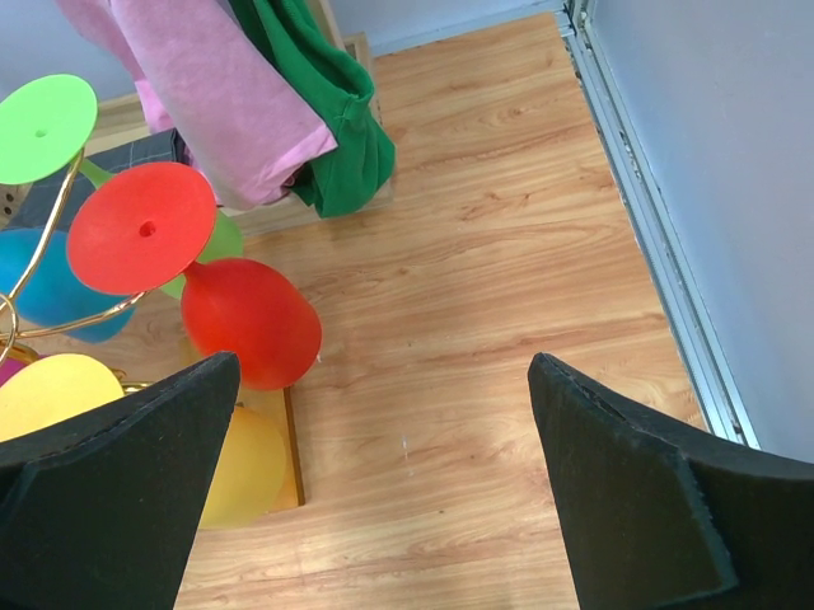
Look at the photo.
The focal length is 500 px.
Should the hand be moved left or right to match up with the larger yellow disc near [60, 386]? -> Left
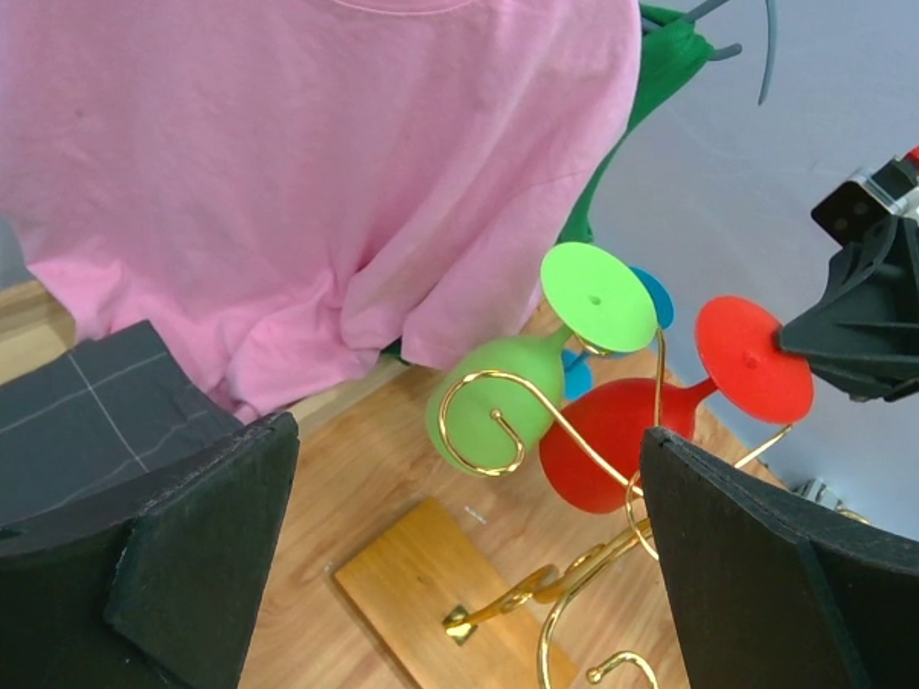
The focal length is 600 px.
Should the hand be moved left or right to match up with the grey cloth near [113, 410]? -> Left
